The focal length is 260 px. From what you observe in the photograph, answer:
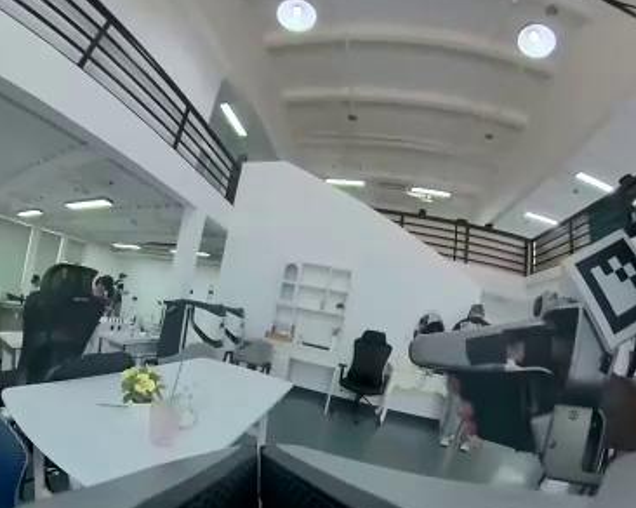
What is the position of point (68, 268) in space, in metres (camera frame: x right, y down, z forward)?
(-1.121, 0.003, 0.871)

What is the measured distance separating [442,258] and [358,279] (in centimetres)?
127.8

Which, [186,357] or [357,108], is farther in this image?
[357,108]

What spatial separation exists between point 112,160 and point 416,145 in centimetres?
651.7

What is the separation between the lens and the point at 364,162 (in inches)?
311.92

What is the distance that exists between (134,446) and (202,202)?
138.22 inches

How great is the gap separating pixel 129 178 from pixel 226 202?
1.52m

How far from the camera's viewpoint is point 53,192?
3.05 m

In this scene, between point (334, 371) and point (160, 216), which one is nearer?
point (334, 371)

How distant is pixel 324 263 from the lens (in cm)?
379.4

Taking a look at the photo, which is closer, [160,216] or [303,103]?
[160,216]

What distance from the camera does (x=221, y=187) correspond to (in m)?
4.39

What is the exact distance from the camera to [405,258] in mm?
3832

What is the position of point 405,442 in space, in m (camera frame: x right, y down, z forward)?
(1.081, 1.983, 2.437)

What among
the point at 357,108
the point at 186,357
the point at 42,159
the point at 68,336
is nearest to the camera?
the point at 68,336

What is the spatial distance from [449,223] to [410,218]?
0.81 meters

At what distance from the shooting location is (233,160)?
4.56 metres

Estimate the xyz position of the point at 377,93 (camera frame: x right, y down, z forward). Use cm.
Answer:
(135.6, -340.9, 552.8)

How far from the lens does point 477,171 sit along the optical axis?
281.43 inches

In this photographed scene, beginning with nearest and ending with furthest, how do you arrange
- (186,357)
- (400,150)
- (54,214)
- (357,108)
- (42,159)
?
(186,357), (42,159), (54,214), (357,108), (400,150)

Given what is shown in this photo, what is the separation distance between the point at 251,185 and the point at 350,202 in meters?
1.61

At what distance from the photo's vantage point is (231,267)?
153.34 inches

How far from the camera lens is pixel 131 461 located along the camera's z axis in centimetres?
32.2
